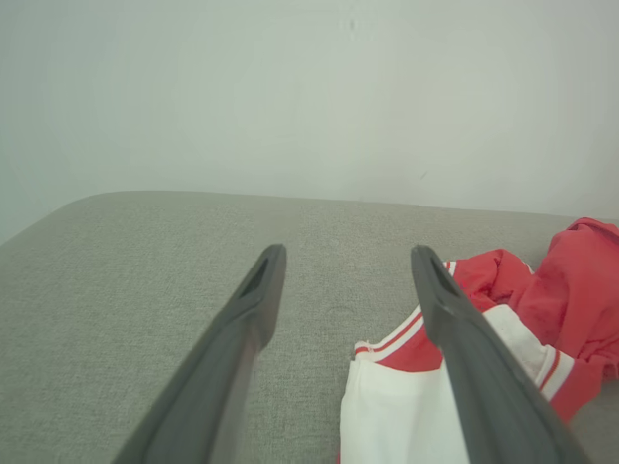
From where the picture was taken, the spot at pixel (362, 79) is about 54.9 cm away.
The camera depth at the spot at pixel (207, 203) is 42.5 cm.
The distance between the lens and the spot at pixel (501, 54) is 52.6 cm.
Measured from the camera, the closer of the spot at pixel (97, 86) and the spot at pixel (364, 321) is the spot at pixel (364, 321).
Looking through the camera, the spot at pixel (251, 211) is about 40.5 cm away.
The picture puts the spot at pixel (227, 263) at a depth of 30.0 cm.
